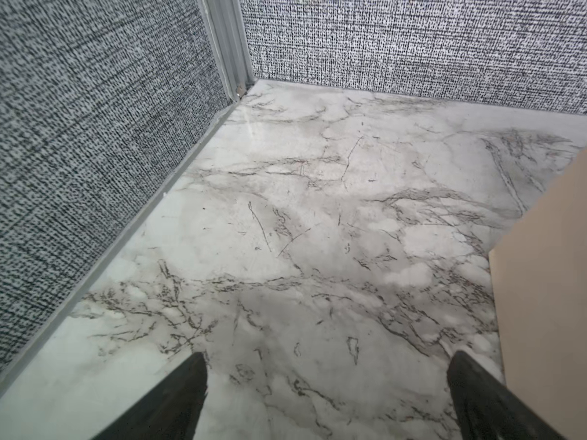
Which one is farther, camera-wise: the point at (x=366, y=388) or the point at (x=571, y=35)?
point at (x=571, y=35)
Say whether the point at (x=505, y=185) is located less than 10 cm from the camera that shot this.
No
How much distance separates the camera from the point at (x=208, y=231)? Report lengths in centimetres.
22.3
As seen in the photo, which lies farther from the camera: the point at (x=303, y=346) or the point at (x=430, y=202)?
point at (x=430, y=202)
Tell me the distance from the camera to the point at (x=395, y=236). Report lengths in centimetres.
20.2
